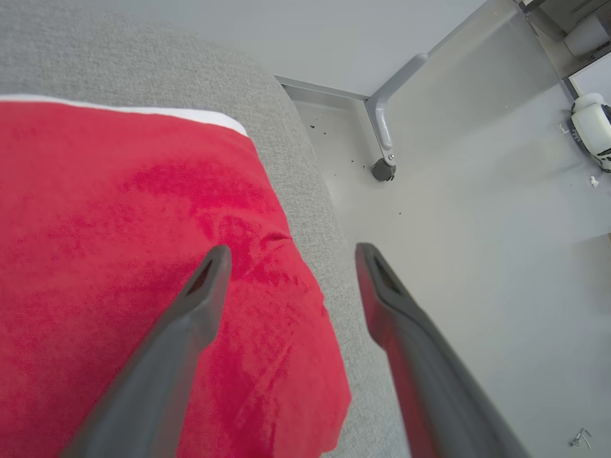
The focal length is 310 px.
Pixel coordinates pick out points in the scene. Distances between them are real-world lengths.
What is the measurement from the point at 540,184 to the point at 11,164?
2060mm

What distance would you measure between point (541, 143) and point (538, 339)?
1.333 metres

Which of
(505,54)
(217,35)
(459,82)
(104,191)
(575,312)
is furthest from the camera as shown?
(505,54)

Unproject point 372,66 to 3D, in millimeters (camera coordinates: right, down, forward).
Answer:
(158, -385, 748)

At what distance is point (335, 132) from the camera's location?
2.844 ft

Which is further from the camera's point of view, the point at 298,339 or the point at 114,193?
the point at 298,339

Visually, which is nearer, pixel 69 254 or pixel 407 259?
pixel 69 254

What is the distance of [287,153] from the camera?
216 mm

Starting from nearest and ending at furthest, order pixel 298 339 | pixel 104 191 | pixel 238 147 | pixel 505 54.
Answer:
pixel 104 191 < pixel 298 339 < pixel 238 147 < pixel 505 54

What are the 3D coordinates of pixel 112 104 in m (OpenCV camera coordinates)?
(-0.097, -0.063, 0.148)

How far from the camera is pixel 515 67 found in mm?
2212

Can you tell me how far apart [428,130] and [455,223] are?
0.390 metres

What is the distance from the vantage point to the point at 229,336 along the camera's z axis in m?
0.110

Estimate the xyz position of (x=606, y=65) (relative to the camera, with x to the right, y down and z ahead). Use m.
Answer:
(2.539, -1.376, 2.681)

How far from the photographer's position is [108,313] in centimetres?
8.5

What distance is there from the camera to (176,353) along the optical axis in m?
0.067

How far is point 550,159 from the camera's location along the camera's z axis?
1.925m

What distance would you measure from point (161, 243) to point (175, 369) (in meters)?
0.049

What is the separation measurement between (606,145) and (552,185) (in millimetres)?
1071

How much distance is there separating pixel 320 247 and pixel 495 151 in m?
1.601

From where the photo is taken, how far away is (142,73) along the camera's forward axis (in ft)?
0.542

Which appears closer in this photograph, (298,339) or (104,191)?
(104,191)

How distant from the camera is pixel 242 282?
0.406 ft
